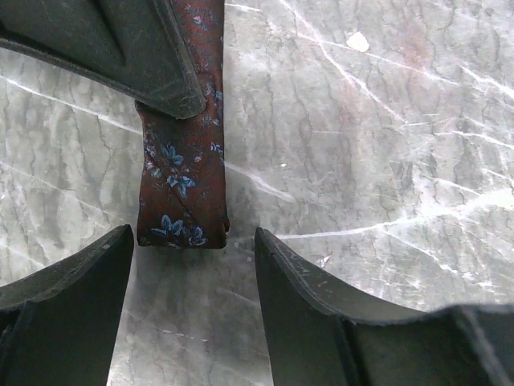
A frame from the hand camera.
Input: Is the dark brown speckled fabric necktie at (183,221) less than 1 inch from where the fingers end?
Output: Yes
